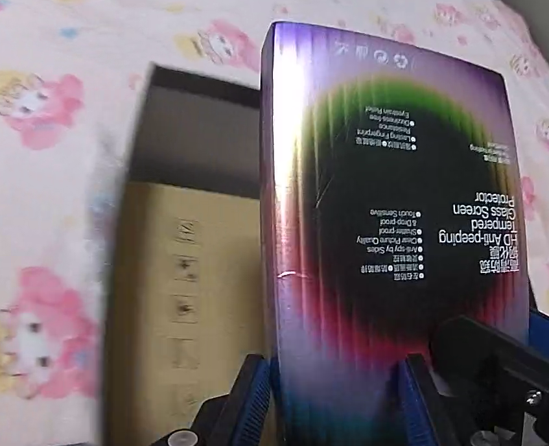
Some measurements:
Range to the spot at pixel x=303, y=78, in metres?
0.124 m or so.

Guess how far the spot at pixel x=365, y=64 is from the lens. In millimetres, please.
The spot at pixel x=365, y=64 sits about 128 mm away.

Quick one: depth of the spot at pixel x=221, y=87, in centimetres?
It's about 23.2 cm away.

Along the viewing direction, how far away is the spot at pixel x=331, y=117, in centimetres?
12.3 cm or so.

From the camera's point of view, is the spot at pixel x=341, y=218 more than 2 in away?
Yes

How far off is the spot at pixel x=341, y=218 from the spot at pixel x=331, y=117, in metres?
approx 0.033 m

